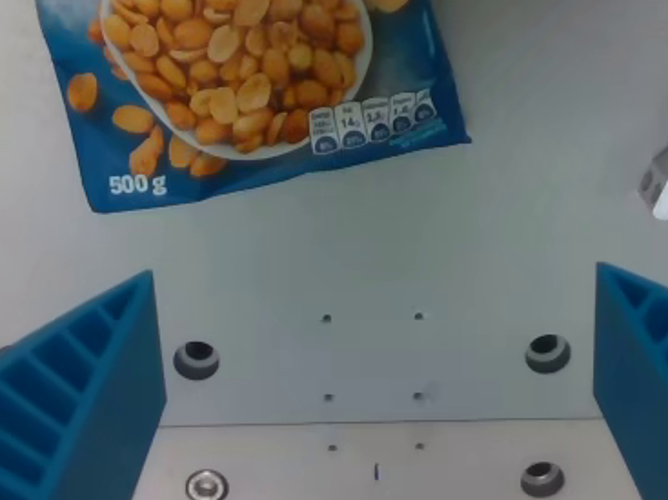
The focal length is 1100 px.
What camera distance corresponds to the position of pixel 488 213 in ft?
1.597

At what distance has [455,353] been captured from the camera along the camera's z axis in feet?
1.708

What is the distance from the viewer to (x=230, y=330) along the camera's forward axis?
0.513 meters

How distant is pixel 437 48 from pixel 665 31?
0.102 metres

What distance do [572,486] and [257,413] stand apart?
163mm

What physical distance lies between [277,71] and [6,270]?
0.549ft

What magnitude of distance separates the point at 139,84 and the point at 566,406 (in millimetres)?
257

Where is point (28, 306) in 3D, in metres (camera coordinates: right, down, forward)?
(-0.138, 0.025, 0.506)

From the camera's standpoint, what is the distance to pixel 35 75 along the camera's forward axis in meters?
0.456

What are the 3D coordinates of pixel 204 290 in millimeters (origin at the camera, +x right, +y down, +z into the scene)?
(-59, 18, 503)

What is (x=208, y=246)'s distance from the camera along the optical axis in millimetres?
493

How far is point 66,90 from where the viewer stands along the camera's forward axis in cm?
43.9

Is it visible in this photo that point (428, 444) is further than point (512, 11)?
Yes

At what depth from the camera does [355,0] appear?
396 millimetres

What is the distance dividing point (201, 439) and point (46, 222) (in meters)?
0.132

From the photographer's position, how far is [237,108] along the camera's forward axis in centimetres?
42.7

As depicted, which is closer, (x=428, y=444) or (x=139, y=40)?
(x=139, y=40)

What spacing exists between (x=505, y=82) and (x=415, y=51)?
0.197 feet

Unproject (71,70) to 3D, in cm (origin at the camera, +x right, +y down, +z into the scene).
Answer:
(-10.2, -7.0, 43.2)

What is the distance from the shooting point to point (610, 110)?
0.464 meters

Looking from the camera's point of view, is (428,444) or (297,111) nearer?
(297,111)
